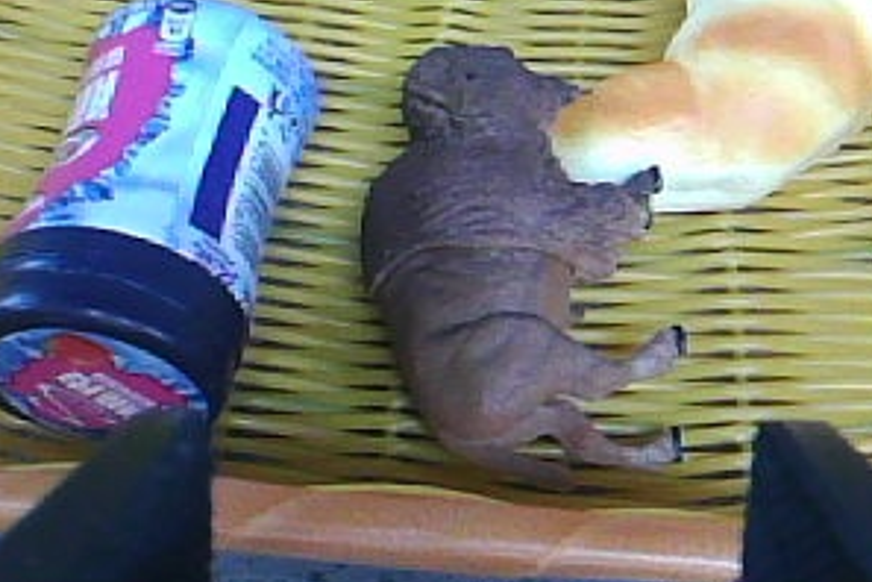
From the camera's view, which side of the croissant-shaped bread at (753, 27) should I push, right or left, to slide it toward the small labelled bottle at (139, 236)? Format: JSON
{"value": "right"}
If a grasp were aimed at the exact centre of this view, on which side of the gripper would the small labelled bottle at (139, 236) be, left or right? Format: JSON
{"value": "left"}
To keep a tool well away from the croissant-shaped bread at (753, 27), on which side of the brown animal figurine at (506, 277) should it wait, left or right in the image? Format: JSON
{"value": "left"}
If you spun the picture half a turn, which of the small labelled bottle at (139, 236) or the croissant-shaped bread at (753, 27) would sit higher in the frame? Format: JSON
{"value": "the small labelled bottle"}
